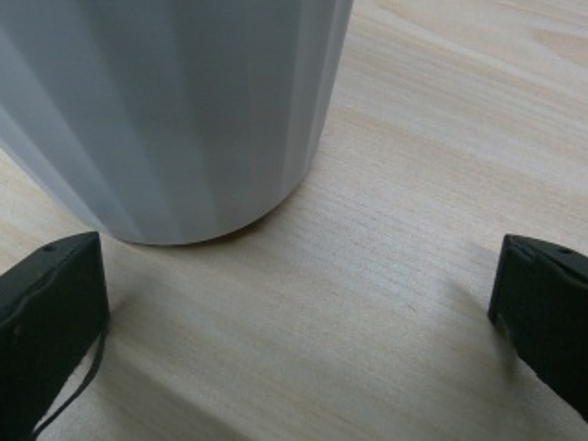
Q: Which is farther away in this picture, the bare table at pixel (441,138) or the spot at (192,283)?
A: The bare table at pixel (441,138).
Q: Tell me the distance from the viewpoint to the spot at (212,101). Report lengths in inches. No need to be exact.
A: Roughly 3 inches.
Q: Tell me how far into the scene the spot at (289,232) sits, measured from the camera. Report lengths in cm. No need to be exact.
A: Roughly 13 centimeters.
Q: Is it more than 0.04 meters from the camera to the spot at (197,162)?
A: Yes.
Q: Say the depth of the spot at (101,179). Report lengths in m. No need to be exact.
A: Roughly 0.08 meters.
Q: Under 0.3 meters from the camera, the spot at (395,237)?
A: Yes.
